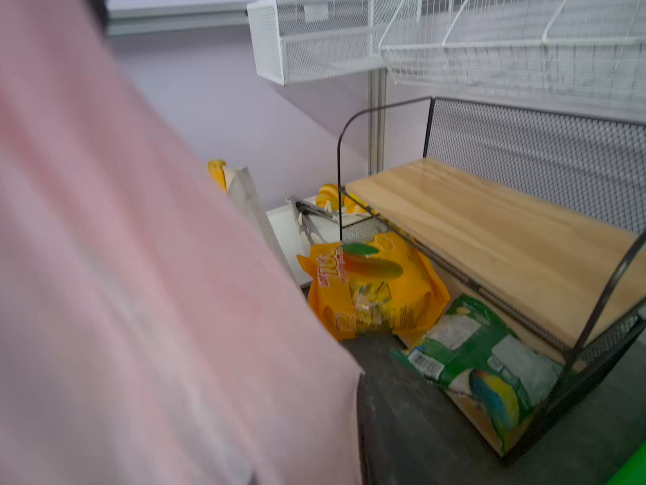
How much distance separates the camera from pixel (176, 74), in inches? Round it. 19
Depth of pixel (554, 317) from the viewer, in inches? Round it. 8
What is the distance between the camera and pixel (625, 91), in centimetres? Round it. 22
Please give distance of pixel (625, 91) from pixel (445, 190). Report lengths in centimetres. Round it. 16
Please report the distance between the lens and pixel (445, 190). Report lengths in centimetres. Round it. 35
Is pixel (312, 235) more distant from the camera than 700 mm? No.
